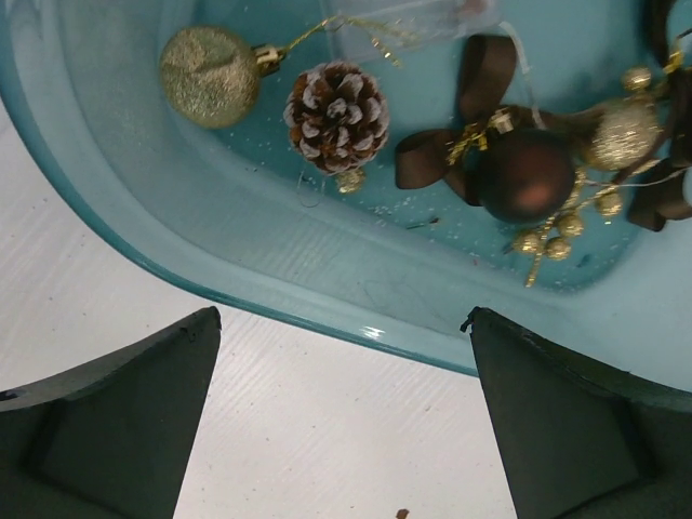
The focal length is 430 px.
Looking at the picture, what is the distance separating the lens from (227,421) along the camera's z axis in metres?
0.248

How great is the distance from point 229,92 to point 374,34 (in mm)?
81

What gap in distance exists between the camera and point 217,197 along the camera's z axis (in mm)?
203

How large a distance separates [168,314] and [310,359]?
0.273 ft

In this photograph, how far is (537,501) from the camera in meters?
0.096

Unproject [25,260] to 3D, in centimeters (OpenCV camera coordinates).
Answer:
(-14.7, -0.3, 19.1)

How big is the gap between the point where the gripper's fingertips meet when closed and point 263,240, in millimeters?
85

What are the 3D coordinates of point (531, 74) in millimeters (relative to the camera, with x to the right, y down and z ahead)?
(99, -104, 227)

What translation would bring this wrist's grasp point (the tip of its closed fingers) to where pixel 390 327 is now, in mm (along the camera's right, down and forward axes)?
(27, 20, 107)

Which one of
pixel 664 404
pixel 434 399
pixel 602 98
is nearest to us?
pixel 664 404

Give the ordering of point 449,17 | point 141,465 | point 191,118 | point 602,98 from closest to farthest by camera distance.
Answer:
point 141,465 → point 191,118 → point 449,17 → point 602,98

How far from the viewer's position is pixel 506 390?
0.377ft

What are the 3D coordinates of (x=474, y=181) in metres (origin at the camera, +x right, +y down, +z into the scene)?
(0.066, -0.044, 0.221)

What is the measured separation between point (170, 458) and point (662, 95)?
27.7 centimetres

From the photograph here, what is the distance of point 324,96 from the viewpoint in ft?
0.555

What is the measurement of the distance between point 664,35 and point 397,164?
170 mm

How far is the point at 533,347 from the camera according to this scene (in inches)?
4.00

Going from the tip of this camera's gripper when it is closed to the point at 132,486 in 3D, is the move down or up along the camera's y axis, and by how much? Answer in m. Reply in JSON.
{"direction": "down", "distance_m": 0.030}

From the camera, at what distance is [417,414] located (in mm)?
287

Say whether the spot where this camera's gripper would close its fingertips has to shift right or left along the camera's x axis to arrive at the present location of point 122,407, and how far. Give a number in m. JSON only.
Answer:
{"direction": "left", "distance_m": 0.044}

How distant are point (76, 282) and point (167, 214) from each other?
0.054 m

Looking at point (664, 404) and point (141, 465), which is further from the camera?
point (141, 465)

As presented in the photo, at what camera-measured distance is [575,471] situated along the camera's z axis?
8.0 cm

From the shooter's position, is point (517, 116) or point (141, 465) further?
point (517, 116)

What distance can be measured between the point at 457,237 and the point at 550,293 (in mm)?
88

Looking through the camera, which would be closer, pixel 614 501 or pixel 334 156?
pixel 614 501

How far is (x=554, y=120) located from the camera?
0.760 feet
